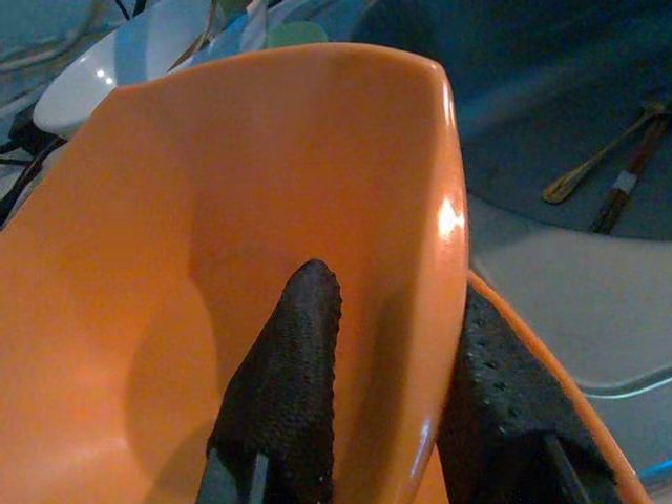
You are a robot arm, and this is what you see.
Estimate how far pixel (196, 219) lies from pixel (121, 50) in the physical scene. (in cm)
23.5 centimeters
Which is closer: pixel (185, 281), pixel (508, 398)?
Pixel (508, 398)
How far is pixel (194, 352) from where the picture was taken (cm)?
16.3 centimeters
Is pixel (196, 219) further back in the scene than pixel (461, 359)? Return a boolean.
True
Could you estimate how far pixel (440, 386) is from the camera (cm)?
6.5 centimeters
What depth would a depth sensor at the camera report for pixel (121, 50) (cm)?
32.6 centimeters
